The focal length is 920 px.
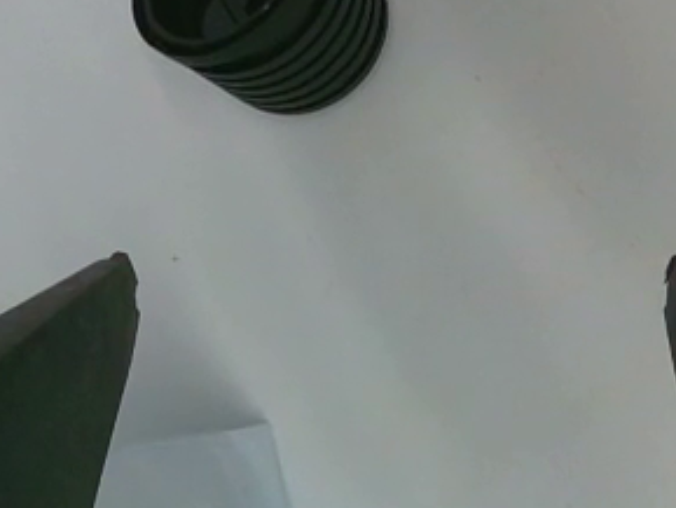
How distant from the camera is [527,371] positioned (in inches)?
15.14

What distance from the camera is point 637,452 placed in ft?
1.19

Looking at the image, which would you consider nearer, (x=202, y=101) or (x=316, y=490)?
(x=316, y=490)

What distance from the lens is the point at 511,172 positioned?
394mm

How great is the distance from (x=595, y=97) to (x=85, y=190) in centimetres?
26.6

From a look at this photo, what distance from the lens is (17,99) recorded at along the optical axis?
0.51 meters

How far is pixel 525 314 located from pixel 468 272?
1.20 inches

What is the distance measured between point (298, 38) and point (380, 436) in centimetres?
17.6

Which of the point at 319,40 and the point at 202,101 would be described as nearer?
the point at 319,40

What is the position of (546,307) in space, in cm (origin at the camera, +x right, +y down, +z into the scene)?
(8.8, 2.2, 38.3)

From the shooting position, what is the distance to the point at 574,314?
1.241 feet

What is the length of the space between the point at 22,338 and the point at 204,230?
0.35 meters

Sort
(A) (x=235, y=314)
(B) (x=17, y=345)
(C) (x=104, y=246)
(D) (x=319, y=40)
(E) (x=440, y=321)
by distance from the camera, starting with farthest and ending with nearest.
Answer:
(C) (x=104, y=246) > (A) (x=235, y=314) > (E) (x=440, y=321) > (D) (x=319, y=40) > (B) (x=17, y=345)

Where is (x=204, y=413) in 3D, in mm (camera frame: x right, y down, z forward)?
(-62, 74, 446)

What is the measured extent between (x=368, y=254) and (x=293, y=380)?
68 millimetres

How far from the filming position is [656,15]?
1.222 ft

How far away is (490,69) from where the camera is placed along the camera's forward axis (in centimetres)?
40.1

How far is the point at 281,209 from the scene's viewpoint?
43.8 cm

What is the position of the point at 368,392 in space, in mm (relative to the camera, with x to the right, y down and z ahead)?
(14, 60, 413)

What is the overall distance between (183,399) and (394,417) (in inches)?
4.24

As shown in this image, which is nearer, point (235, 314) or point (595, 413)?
point (595, 413)

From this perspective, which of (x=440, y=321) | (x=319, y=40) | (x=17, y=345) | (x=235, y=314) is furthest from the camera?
(x=235, y=314)

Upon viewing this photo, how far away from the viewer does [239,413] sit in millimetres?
439
